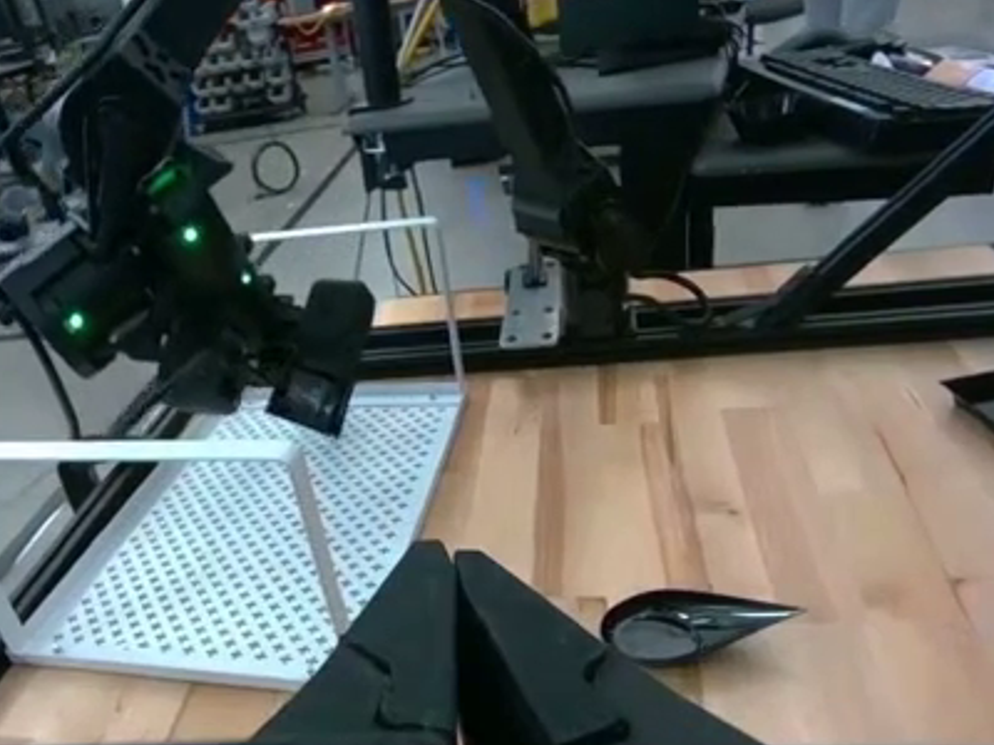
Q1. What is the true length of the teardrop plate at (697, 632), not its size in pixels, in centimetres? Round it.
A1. Approximately 8 cm.

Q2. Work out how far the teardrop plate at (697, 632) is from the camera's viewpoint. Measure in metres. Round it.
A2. Around 0.40 m.

